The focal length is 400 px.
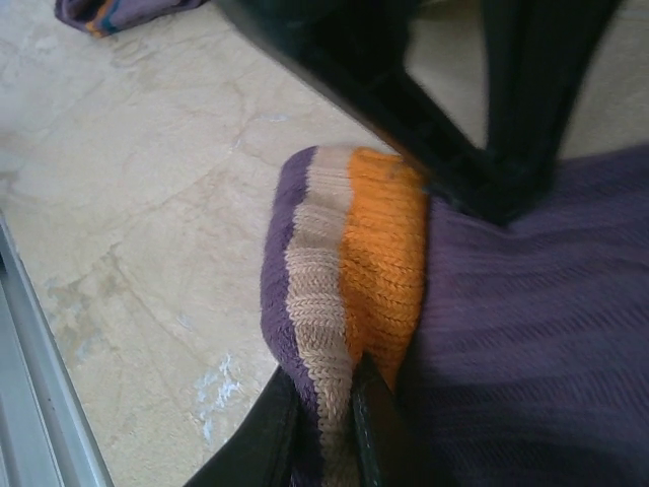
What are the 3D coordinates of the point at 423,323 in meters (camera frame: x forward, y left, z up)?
(0.099, -0.025, -0.020)

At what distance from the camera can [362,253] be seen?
3.54 inches

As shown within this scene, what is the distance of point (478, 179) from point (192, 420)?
116mm

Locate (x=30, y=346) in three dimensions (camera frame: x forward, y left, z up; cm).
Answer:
(19.8, 14.6, -5.3)

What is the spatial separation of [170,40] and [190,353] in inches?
7.03

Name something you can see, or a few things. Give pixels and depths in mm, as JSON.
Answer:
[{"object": "orange-and-peach cuff", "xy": [380, 255], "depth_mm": 90}]

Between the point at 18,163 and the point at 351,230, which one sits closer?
the point at 351,230

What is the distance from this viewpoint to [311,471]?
0.224 feet

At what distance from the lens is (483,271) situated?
9.6 cm

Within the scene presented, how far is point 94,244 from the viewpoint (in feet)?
0.646

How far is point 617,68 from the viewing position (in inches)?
3.92

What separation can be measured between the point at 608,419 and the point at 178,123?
193 millimetres

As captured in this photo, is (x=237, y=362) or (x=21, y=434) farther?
(x=21, y=434)

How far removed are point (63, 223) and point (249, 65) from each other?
0.451 ft

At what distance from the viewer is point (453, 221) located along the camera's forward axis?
101mm

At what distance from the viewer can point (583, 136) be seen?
0.098m

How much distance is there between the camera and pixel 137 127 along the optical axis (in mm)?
212

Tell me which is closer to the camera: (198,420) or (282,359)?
(282,359)
